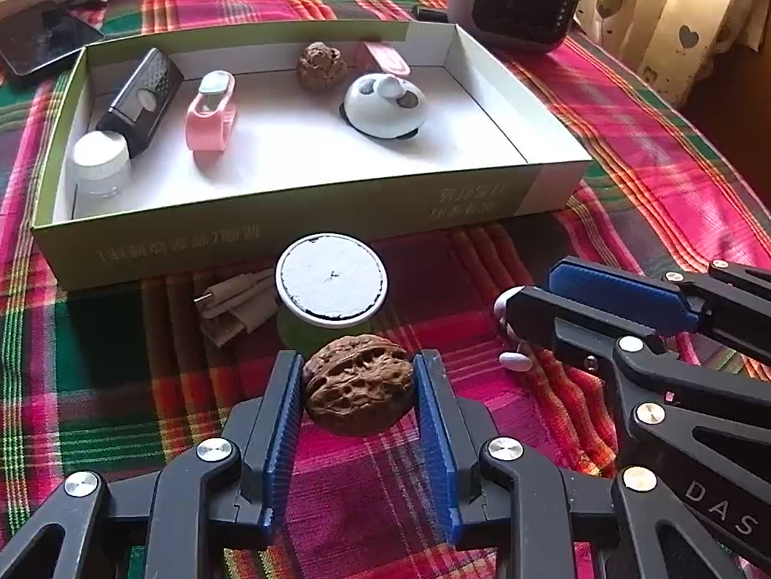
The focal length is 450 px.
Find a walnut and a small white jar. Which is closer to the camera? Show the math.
Walnut: pixel (356, 390), depth ≈ 10.6 cm
Small white jar: pixel (101, 164), depth ≈ 16.5 cm
Compare the depths: 10.6 < 16.5
Answer: walnut
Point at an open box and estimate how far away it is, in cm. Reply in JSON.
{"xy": [286, 221], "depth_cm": 15.8}
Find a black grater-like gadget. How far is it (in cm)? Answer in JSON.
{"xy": [143, 100], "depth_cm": 19.3}
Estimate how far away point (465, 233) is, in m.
0.20
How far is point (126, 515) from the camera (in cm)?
6.2
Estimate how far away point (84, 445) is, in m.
0.12
